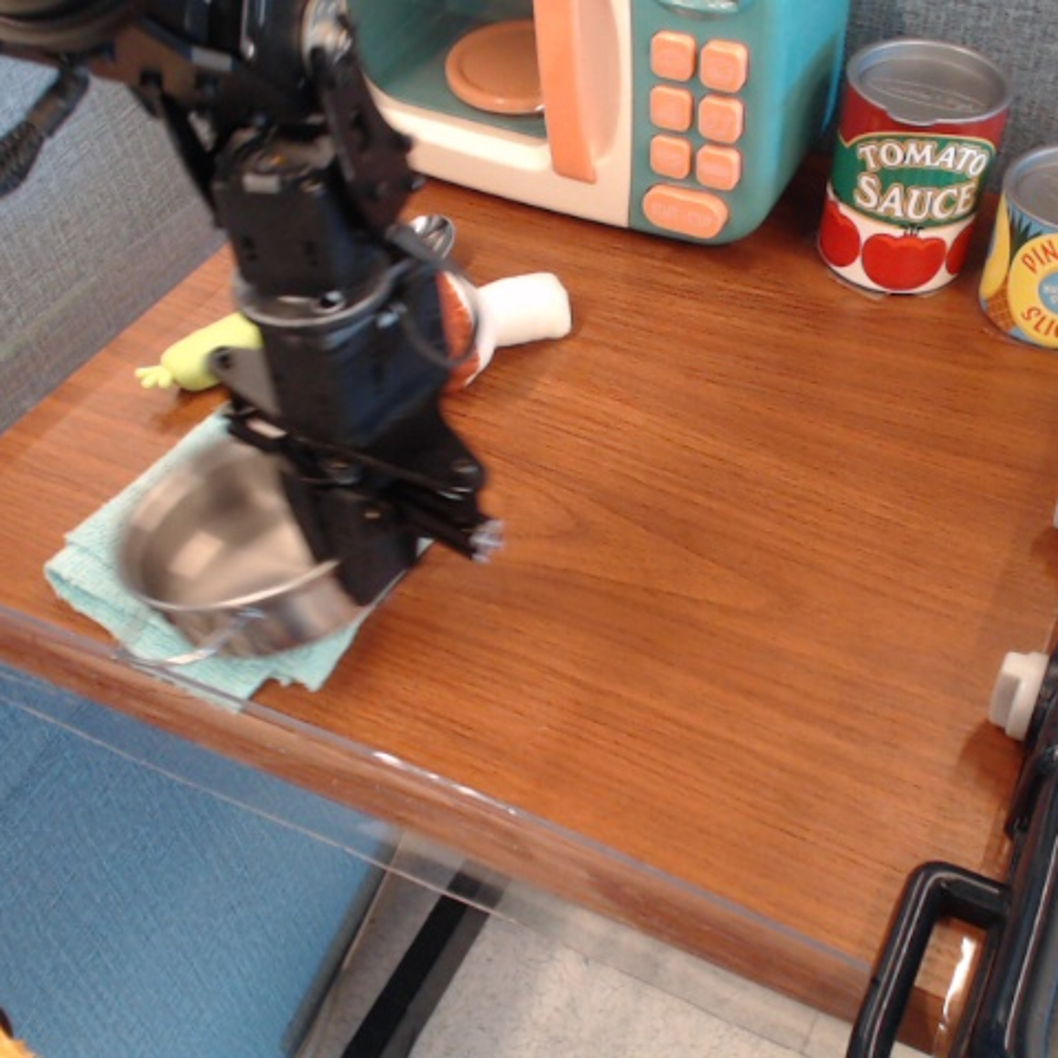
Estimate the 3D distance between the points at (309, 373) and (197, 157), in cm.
6.1
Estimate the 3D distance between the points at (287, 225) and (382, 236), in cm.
2.3
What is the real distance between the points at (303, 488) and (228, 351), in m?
0.05
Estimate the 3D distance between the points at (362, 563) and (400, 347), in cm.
6.9
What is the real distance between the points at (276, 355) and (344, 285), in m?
0.04
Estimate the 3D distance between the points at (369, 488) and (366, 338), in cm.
4.6
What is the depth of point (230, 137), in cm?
33.6
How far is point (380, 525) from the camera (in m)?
0.38
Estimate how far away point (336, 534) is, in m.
0.41
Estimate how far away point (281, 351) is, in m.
0.35
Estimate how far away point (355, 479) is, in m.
0.39
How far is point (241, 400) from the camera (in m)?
0.41
